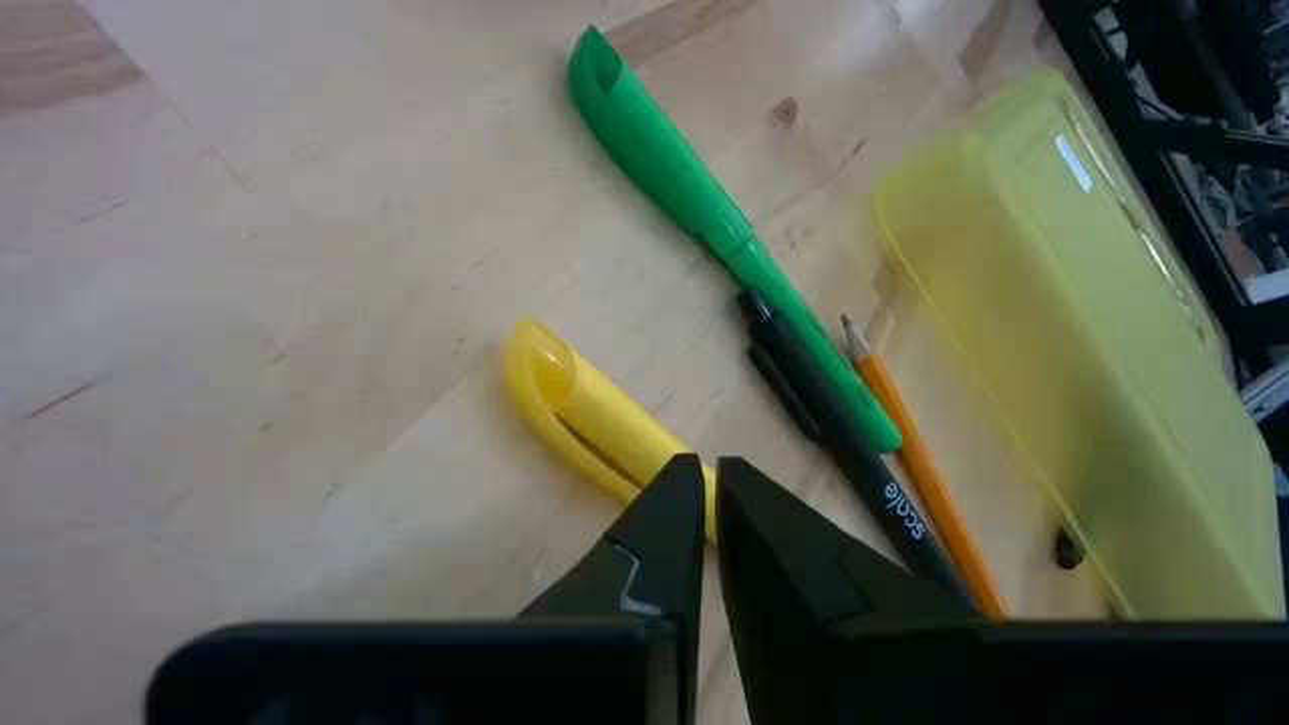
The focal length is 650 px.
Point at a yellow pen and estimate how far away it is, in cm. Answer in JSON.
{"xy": [587, 411], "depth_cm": 12.1}
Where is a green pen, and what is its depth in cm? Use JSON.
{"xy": [705, 210], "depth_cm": 16.1}
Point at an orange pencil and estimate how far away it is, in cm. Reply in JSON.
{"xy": [927, 484], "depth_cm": 19.5}
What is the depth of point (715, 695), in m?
0.131
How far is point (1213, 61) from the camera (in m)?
0.571
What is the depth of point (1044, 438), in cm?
23.8
